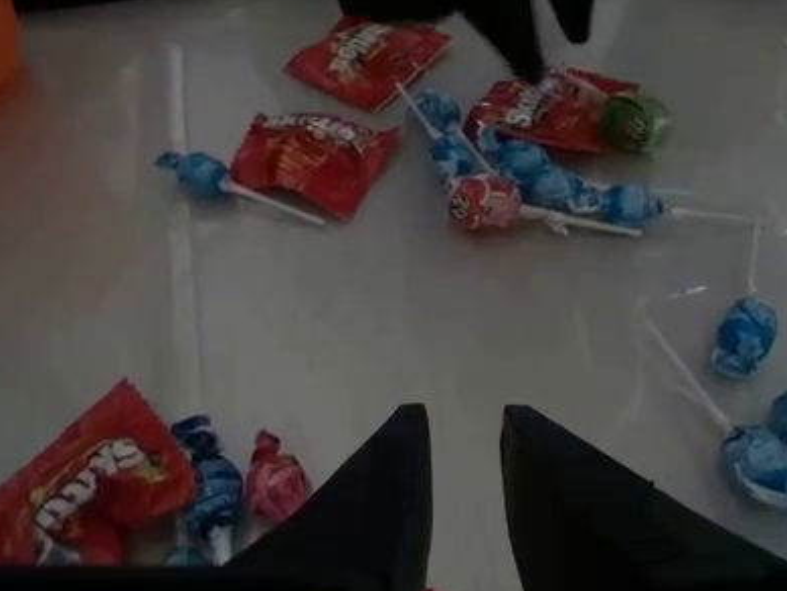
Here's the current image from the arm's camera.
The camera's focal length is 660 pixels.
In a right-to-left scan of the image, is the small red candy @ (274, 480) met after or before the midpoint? After
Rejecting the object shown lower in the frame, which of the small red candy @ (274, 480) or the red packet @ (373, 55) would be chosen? The red packet
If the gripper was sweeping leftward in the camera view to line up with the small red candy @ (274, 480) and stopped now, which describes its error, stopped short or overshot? Stopped short
